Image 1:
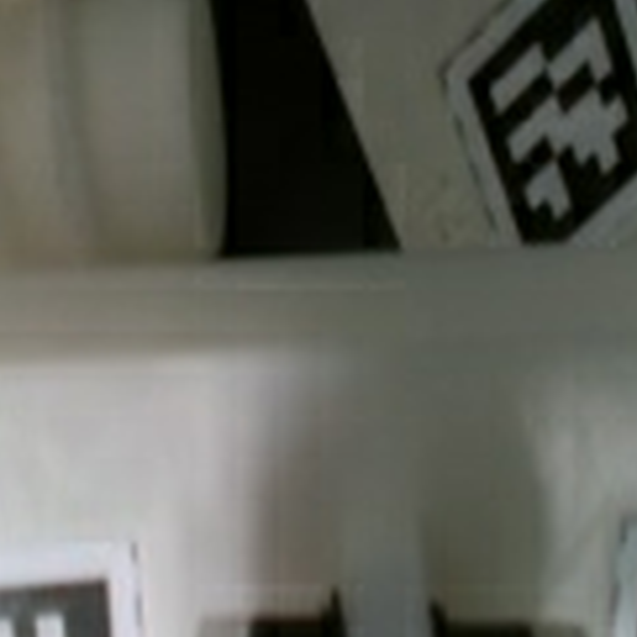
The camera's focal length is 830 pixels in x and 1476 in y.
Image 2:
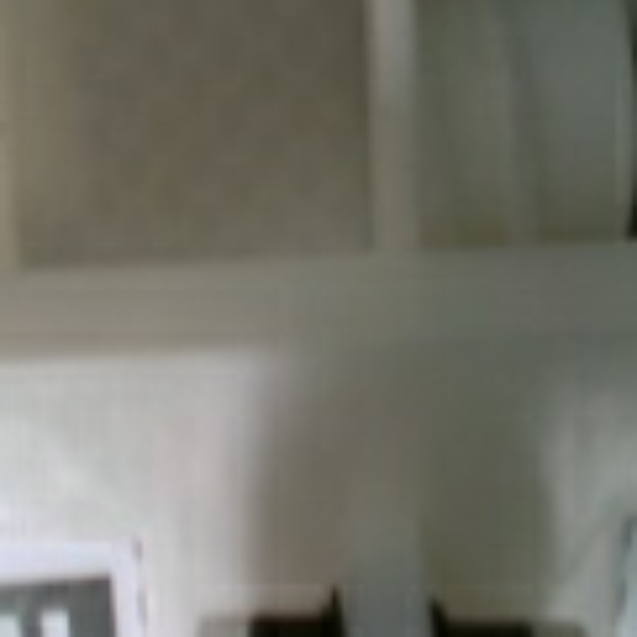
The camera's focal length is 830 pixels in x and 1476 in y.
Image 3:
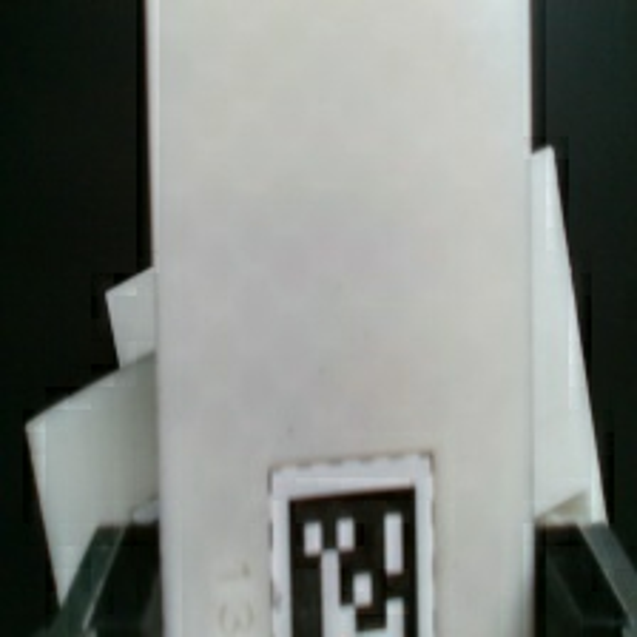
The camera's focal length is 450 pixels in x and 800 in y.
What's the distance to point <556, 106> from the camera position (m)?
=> 0.236 meters
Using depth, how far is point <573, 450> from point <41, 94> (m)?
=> 0.244 meters
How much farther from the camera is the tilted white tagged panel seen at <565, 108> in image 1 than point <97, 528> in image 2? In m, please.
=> 0.041 meters
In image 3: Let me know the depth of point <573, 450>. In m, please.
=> 0.104 meters
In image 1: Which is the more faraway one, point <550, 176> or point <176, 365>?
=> Point <550, 176>
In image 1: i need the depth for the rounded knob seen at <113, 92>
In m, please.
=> 0.091 meters
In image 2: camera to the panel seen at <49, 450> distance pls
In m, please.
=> 0.074 meters
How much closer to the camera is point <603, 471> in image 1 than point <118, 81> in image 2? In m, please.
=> 0.028 meters
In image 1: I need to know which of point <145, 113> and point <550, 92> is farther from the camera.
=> Point <550, 92>
